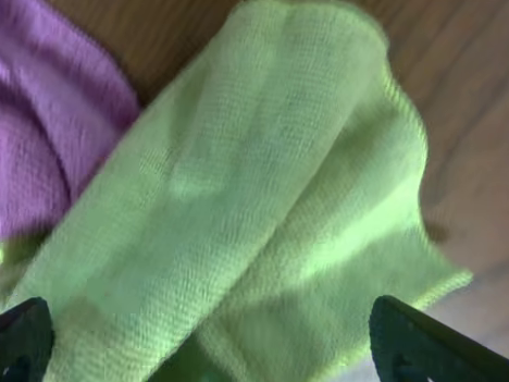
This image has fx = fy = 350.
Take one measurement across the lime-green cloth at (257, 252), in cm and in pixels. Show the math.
True span ≈ 13.5 cm
Opposite edges: (130, 132), (367, 355)
Span in pixels = sqrt((367 - 130)^2 + (355 - 132)^2) = 325 px
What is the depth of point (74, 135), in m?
0.139
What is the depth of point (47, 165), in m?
0.139
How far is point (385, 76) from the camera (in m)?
0.125
